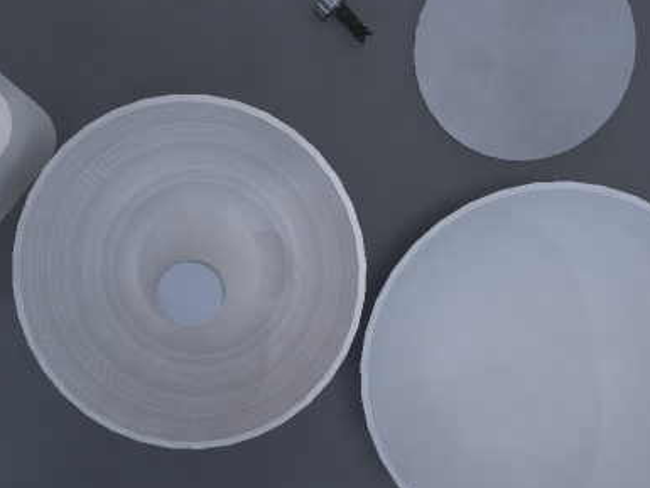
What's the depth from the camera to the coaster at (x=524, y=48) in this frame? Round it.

41 cm

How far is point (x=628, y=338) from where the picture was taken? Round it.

41 cm

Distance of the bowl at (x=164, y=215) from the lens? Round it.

40 cm

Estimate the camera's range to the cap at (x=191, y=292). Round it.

38 cm

